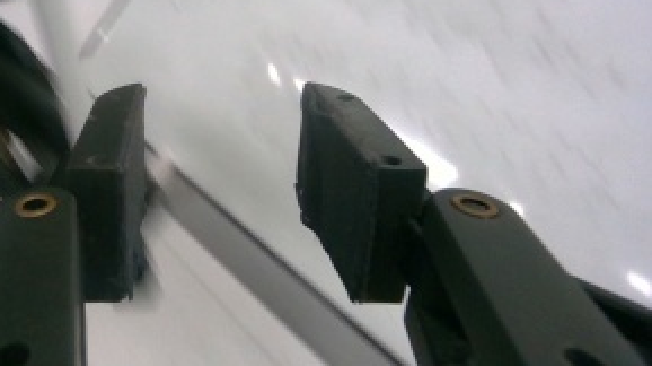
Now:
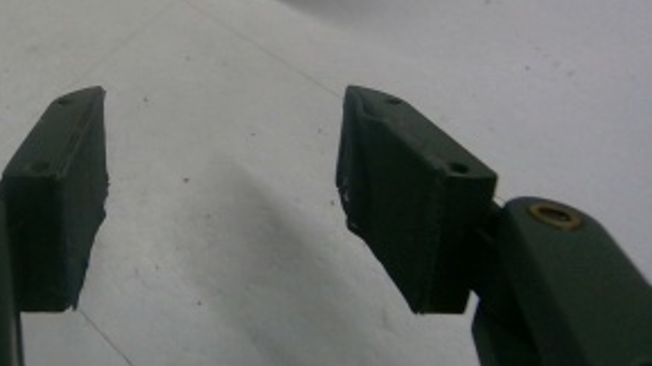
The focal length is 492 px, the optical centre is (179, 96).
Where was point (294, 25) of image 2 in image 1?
out of view
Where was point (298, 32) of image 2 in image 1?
out of view
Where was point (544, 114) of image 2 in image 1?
out of view
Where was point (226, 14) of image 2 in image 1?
out of view
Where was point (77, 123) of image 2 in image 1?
on the gripper
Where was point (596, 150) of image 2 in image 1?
out of view
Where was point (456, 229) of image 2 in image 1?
on the gripper
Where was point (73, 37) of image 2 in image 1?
out of view
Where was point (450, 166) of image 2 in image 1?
on the gripper
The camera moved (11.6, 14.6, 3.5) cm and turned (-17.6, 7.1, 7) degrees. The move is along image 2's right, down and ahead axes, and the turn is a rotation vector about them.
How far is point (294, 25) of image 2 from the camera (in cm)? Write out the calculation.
Same point in image 1: out of view, so can't triangulate
Depth by eye ~ 16.6 cm
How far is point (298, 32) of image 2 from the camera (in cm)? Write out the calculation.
Same point in image 1: out of view, so can't triangulate
Depth by eye ~ 16.4 cm
